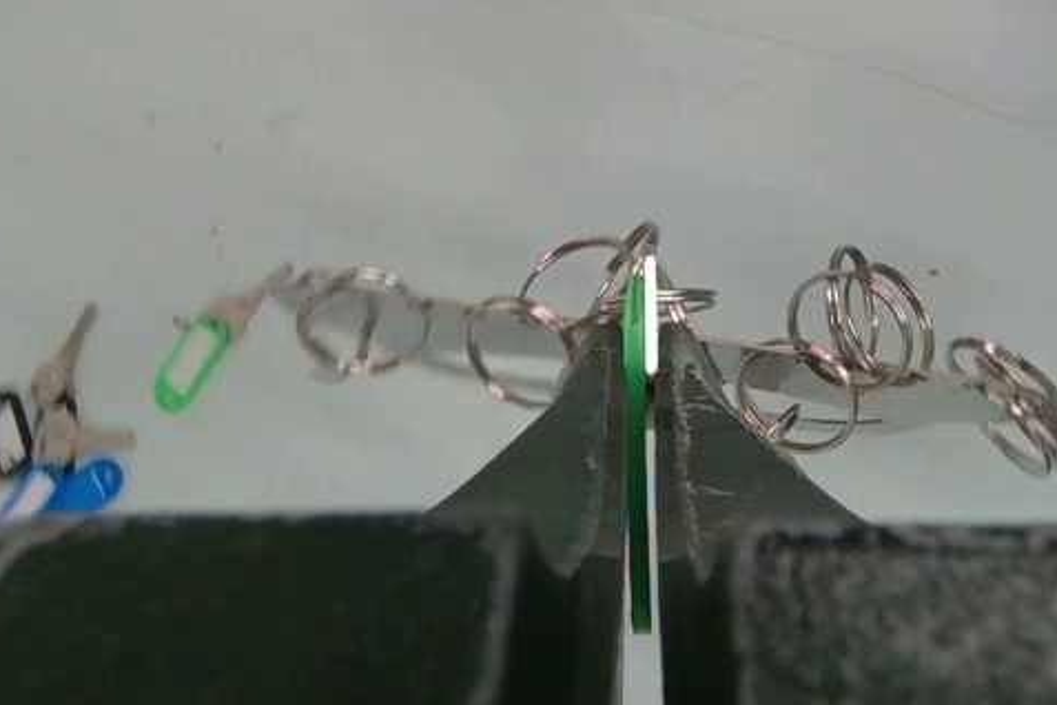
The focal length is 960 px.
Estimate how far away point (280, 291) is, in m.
0.45
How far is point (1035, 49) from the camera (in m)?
0.40
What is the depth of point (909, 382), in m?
0.36
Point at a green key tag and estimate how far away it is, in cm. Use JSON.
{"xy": [204, 342], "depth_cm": 44.4}
